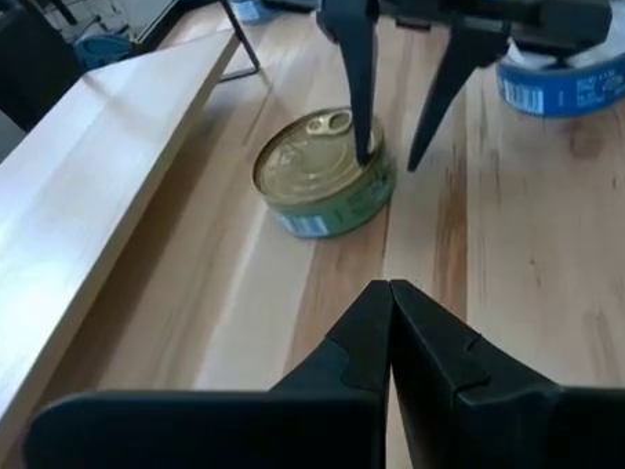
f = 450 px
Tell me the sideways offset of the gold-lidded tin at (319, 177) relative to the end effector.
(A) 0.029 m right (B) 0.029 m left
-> (B)
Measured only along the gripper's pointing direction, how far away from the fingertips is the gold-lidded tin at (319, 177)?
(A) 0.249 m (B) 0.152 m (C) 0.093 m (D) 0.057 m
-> (B)
